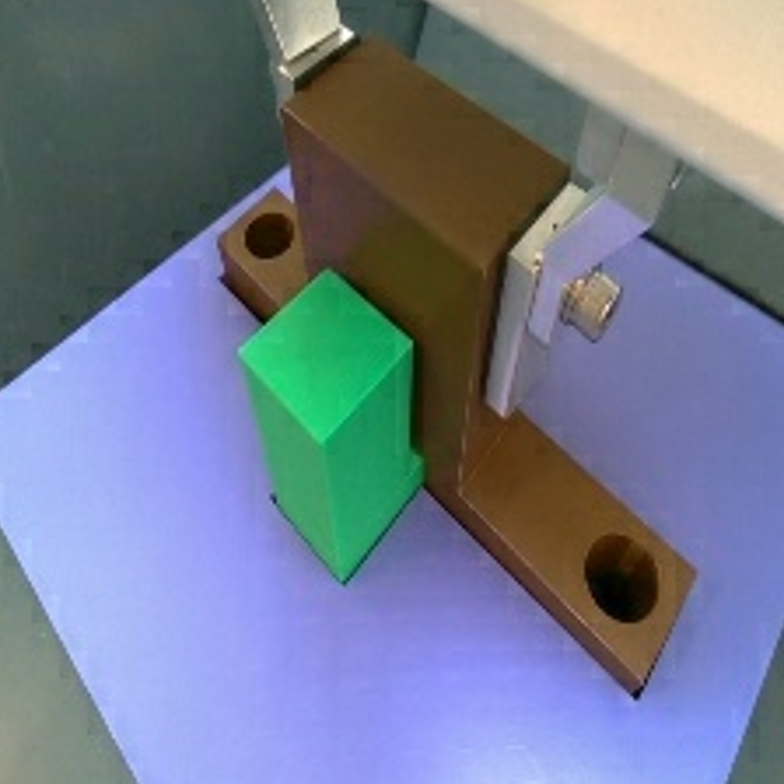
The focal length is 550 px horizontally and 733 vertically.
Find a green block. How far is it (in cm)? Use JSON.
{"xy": [327, 425], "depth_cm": 12.2}
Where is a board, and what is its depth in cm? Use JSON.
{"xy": [159, 477], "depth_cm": 17.7}
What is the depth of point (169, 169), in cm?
29.1
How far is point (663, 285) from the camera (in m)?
0.21
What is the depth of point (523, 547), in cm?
15.6
